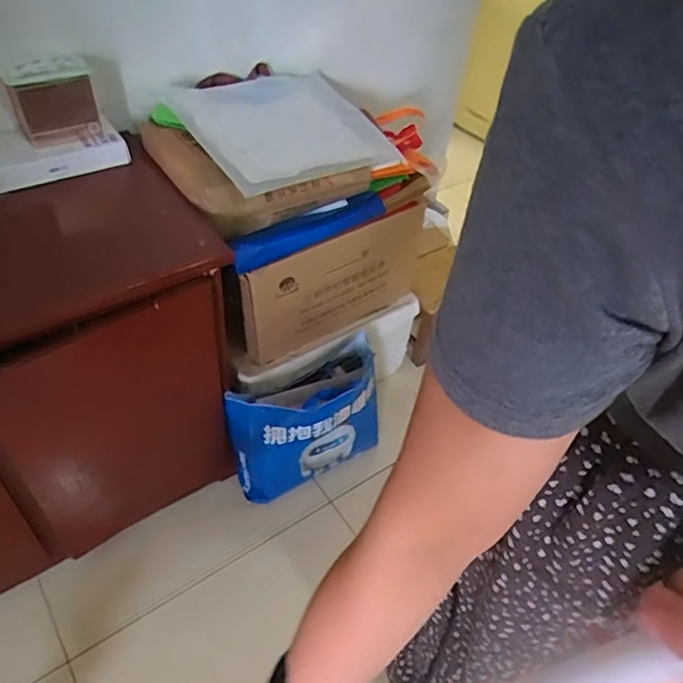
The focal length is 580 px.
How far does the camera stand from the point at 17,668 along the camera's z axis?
1089mm

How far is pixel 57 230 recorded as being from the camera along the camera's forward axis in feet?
3.73

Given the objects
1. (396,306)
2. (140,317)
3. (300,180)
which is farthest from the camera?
(396,306)

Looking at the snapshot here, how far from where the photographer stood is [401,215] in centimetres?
130.6

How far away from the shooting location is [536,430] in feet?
0.80

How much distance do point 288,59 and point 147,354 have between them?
78.9cm

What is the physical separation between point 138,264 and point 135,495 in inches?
19.91

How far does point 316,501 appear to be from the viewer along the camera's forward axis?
4.511 feet

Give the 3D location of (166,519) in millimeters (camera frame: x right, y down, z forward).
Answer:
(-390, 398, 1295)

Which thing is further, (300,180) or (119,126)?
(119,126)

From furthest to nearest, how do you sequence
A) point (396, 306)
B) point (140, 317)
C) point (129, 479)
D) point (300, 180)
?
point (396, 306), point (129, 479), point (300, 180), point (140, 317)

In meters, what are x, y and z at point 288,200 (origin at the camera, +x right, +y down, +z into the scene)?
(-0.100, -0.264, 1.091)

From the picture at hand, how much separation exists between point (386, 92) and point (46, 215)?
3.251 feet

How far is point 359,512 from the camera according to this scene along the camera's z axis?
143.5 centimetres

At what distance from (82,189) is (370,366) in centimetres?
68.4

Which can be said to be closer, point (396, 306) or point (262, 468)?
point (262, 468)

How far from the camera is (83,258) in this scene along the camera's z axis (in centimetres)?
121.7

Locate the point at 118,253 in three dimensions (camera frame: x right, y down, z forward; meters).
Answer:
(-0.483, -0.190, 1.254)

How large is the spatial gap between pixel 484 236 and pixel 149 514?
1252 mm

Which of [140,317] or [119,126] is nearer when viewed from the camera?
[140,317]

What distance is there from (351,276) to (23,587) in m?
0.93

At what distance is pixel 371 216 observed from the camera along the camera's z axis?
1226 millimetres

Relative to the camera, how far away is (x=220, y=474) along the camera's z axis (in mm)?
1378
